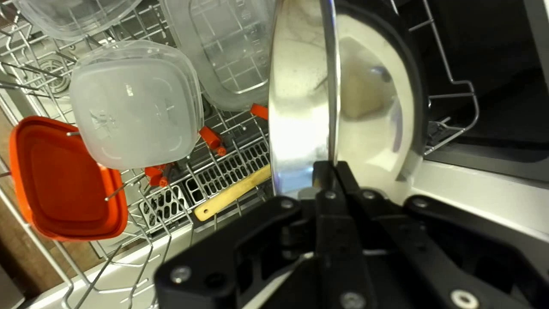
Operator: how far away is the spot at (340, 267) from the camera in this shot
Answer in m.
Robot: 0.079 m
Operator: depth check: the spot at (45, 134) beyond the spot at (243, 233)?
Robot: yes
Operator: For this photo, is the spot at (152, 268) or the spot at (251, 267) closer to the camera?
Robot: the spot at (251, 267)
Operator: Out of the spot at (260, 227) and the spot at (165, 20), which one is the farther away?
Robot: the spot at (165, 20)
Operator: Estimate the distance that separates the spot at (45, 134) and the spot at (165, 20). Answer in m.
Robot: 0.218 m
